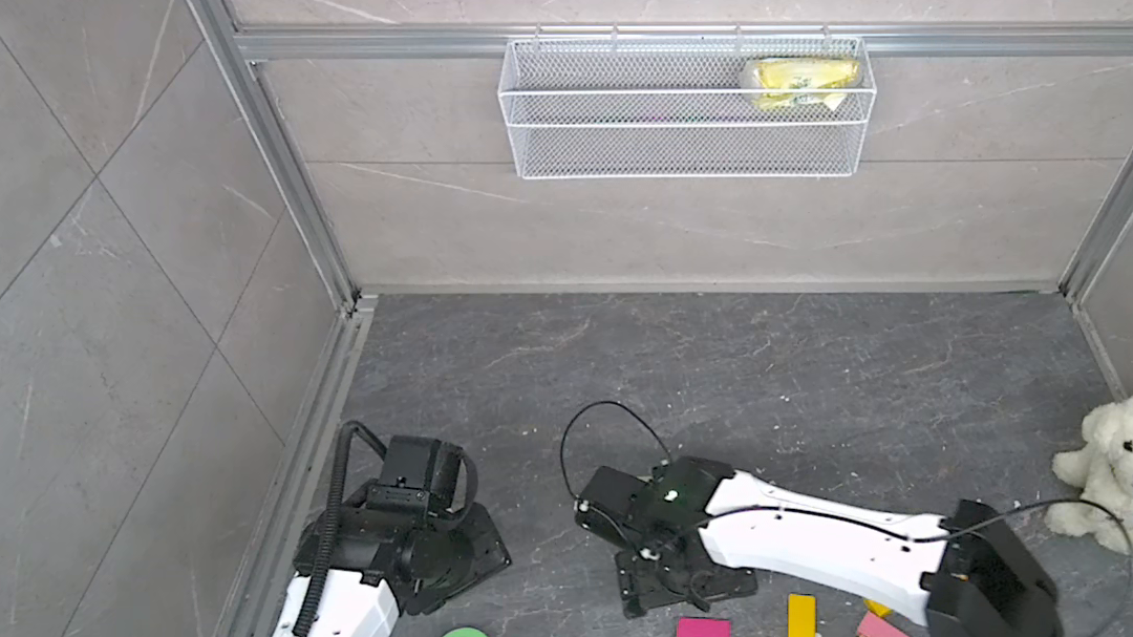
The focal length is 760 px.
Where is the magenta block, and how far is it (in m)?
(702, 634), 0.874 m
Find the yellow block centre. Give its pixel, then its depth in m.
(800, 620), 0.878 m
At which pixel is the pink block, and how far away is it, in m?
(878, 631), 0.875 m
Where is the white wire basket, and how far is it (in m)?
(743, 112), 0.908 m
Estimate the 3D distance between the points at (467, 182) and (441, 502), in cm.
61.5
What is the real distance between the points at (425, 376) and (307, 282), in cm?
24.9
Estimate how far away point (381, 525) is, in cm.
55.5
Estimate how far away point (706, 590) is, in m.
0.75
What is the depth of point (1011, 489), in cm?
100.1
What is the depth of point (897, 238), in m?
1.20
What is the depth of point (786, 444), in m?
1.05
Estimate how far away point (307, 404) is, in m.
1.16
